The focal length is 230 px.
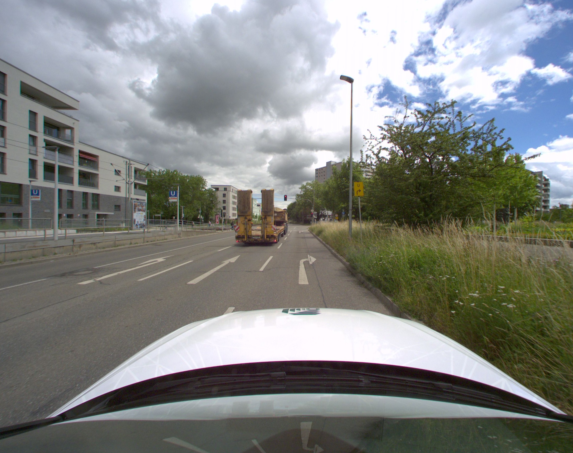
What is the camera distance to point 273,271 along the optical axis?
7.26m

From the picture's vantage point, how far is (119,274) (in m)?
7.26

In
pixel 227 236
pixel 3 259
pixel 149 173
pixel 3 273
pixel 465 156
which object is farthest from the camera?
pixel 149 173

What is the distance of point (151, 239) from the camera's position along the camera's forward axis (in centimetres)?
1682

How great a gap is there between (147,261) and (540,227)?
22.2 m

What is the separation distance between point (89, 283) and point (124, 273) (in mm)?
1094

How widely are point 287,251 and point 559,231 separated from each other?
50.1 ft

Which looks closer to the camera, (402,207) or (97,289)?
(97,289)

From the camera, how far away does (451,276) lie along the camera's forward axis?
299cm

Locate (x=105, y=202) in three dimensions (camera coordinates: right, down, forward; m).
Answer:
(-30.08, -3.91, 40.25)

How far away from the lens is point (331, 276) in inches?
255

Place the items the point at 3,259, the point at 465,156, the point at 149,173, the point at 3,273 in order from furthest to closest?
the point at 149,173 > the point at 465,156 > the point at 3,259 > the point at 3,273

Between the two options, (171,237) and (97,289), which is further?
(171,237)

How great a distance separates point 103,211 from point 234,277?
44047mm

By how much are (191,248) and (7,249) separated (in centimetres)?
662

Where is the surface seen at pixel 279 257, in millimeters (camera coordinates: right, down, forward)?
(-270, 1321, 10092)

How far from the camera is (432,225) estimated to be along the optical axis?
996 centimetres

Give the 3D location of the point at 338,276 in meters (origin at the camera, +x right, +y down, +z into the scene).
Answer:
(1.46, 1.35, 6.32)

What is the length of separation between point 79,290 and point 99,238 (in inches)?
341

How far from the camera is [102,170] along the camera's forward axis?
39.5 metres

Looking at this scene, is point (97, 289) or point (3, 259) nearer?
point (97, 289)

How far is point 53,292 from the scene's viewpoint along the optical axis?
18.1ft

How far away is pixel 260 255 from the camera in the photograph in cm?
1054
